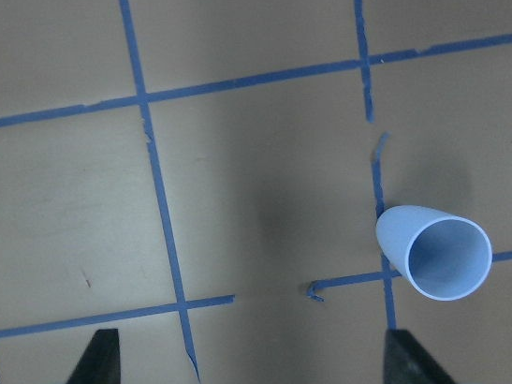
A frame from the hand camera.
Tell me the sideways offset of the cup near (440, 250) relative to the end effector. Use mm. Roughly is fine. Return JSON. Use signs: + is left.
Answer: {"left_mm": -232}
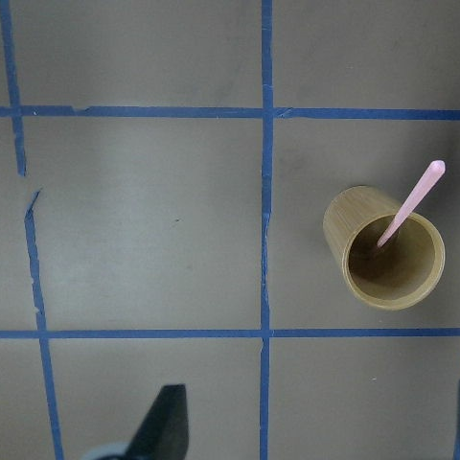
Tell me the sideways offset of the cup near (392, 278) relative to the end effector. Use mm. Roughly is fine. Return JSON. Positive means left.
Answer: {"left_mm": -82}
